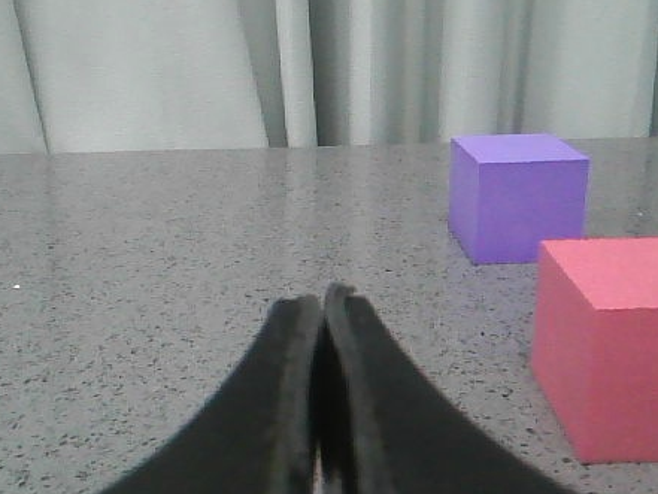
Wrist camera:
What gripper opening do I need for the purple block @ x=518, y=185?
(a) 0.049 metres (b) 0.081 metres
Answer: (b)
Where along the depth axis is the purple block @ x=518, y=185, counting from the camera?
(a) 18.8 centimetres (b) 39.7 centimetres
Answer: (b)
